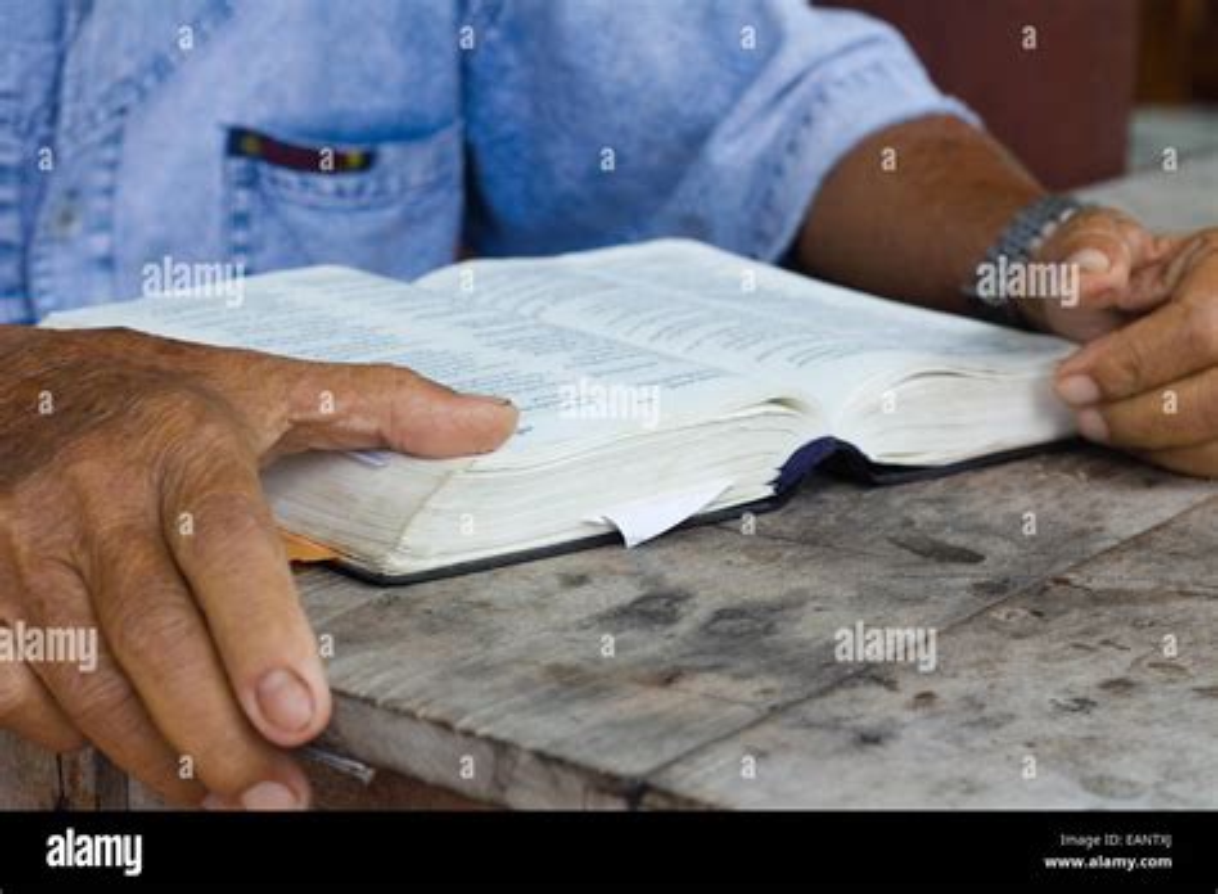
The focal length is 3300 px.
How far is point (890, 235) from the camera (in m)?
1.16
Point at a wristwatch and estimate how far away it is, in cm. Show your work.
Position in the image: (1016, 255)
Opposite edges: (977, 314), (1057, 196)
Apparent size = √((1057 − 977)² + (314 − 196)²) = 143 px
True size ≈ 4.7 cm
Distance = focal length × true size / apparent size = 3300 × 4.7 / 143 = 108.5 cm
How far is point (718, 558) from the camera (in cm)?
88.2
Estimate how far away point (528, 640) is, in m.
0.82
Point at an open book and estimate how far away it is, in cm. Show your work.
Position in the image: (617, 396)
Opposite edges: (55, 319), (1049, 381)
Apparent size = √((1049 − 55)² + (381 − 319)²) = 996 px
True size ≈ 28.5 cm
Distance = focal length × true size / apparent size = 3300 × 28.5 / 996 = 94.4 cm
